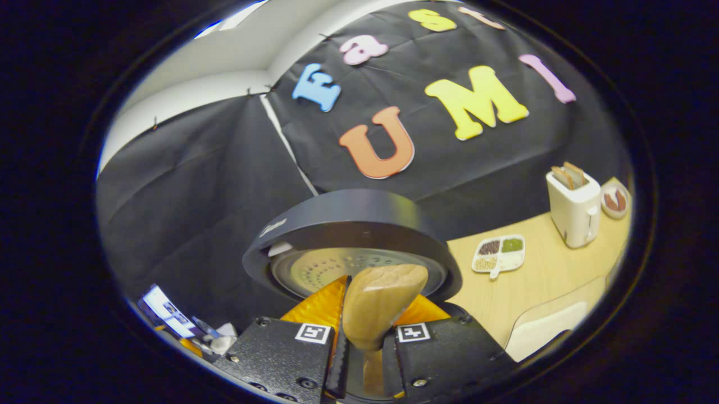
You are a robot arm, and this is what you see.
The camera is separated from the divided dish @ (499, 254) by 16 inches.
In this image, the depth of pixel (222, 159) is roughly 32 inches.
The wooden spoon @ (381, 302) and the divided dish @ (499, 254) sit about 21 inches from each other.
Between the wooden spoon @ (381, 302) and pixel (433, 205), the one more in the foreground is the wooden spoon @ (381, 302).
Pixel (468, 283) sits 16 inches from the camera.
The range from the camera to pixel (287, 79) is 32 inches.
